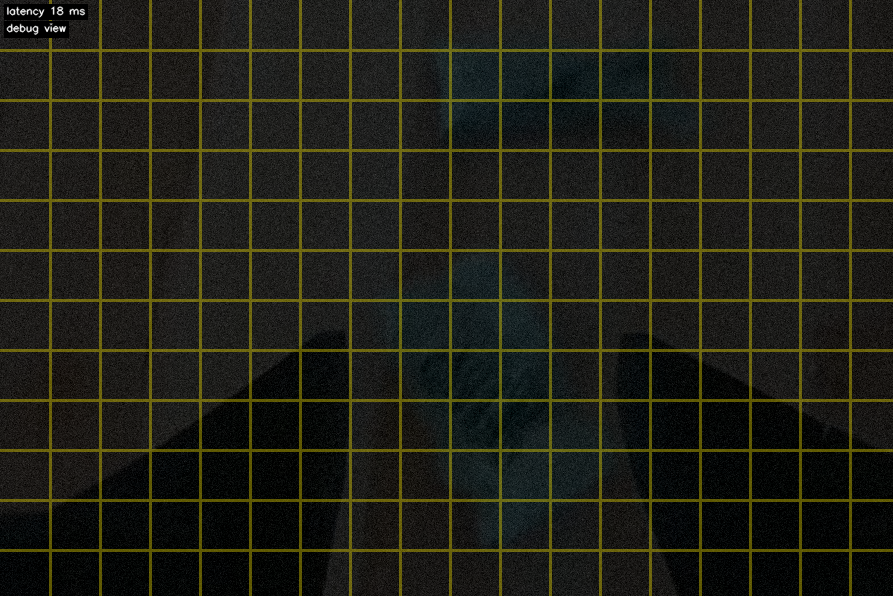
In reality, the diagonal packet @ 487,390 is 1.1 inches wide.
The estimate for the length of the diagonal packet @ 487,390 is 1.9 inches.
